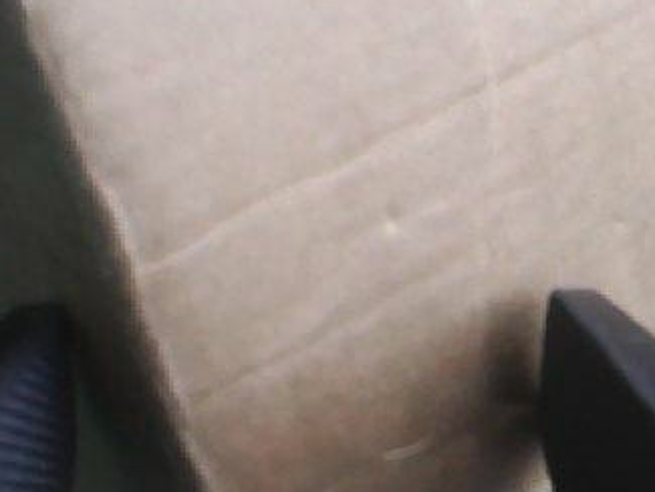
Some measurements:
The range from the camera to the folded wall at (367, 33) is 11.3 centimeters.
The range from the camera to the point at (123, 23) is 9.5 centimeters.
The range from the camera to the point at (160, 244) is 10.1 centimeters.
